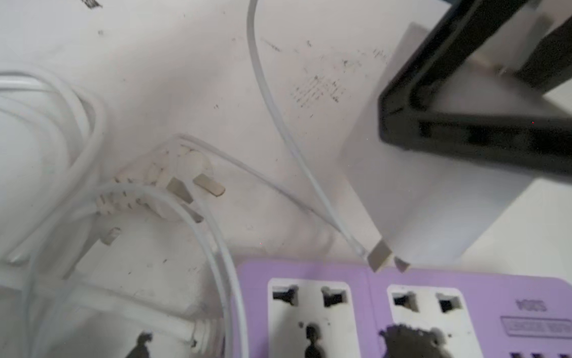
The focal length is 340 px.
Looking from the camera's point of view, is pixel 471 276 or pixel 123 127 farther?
pixel 123 127

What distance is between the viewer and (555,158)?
56 millimetres

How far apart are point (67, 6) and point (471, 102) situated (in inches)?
11.34

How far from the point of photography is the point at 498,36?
0.09 meters

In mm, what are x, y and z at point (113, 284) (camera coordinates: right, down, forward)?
(-77, 44, 150)

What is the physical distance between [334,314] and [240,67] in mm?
179

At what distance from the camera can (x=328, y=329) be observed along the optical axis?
13.4cm

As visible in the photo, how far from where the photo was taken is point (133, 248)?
0.528 ft

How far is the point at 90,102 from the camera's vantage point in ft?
0.66

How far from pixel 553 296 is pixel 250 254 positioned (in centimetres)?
13.8

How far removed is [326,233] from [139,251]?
0.10 meters

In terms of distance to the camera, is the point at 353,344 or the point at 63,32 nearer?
the point at 353,344

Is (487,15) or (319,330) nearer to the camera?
(487,15)

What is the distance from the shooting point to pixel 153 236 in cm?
16.6

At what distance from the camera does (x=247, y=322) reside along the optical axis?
5.04 inches

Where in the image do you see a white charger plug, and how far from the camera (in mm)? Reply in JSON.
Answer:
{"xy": [427, 192], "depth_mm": 93}

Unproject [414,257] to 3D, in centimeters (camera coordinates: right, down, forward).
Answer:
(3.7, 2.1, 10.5)

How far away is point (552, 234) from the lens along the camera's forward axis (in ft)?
0.74

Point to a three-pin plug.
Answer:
(169, 182)
